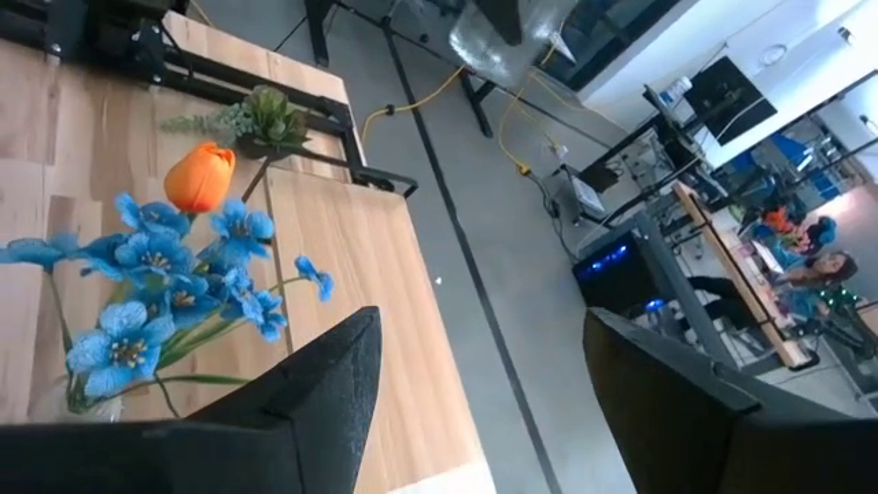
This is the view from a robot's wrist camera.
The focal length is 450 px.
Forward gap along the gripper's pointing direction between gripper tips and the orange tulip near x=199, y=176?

0.159 metres

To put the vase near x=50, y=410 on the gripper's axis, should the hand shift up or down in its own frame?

down

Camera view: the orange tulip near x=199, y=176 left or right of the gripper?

left

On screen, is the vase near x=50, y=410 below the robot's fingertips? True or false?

true

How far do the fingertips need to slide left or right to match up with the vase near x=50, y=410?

left by 0.283 metres

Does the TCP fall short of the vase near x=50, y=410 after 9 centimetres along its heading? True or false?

true

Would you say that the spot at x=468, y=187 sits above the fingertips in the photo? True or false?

true

